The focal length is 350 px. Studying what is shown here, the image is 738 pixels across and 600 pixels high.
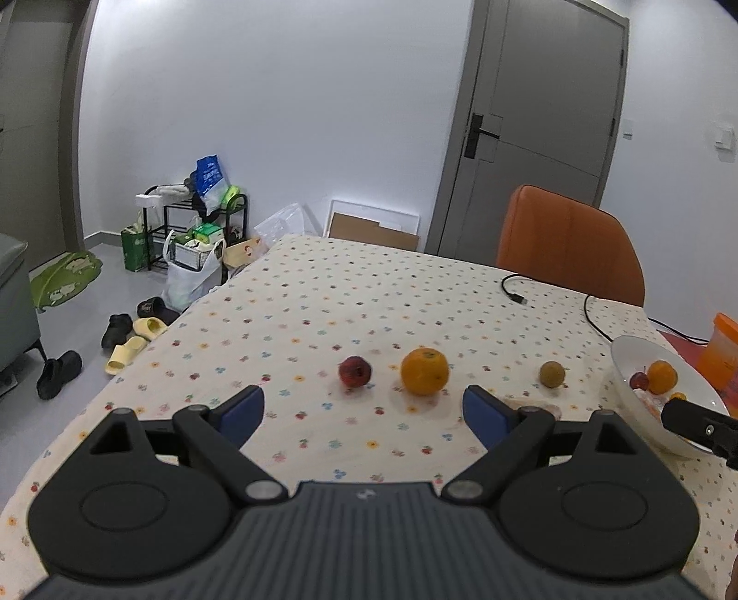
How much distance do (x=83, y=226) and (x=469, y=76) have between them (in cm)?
272.0

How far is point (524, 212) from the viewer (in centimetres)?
62.6

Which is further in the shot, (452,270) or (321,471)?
(452,270)

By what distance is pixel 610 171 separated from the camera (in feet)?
4.494

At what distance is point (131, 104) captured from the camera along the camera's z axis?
154.8cm

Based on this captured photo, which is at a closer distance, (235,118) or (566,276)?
(566,276)

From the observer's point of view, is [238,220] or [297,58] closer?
[297,58]

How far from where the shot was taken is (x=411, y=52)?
1316 mm

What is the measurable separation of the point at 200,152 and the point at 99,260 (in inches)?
41.75

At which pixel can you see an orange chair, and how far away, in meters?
(570, 245), 0.701 meters

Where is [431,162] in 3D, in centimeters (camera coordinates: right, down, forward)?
(32.2, -72.1, 157.4)

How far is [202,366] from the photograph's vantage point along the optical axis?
0.249 meters

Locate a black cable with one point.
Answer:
[517, 296]

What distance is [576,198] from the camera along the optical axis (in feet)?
4.911

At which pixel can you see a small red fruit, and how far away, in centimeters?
(354, 372), 25.3 centimeters

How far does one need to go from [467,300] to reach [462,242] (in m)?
1.374

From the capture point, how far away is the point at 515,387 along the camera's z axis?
289mm

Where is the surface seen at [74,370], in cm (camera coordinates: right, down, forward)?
(-117.2, 25.0, 99.1)

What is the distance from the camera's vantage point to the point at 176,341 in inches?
10.49

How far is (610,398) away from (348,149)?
1619 millimetres

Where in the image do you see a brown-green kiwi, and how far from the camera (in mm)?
(552, 374), 290 mm
